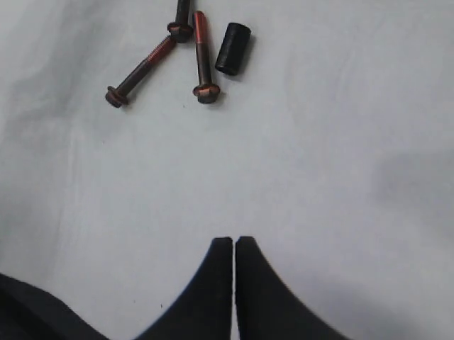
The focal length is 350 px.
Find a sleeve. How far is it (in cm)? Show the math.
Position in the image: (234, 48)
Edge pixels: (225, 74), (241, 24)
Apparent span = √((241 - 225)² + (74 - 24)²) = 52 px
True span ≈ 3.2 cm
Depth = focal length × true span / apparent span = 350 × 3.2 / 52 = 21.5 cm
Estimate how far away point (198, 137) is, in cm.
24.1
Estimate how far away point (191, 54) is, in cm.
24.4
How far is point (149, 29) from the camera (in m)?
0.26
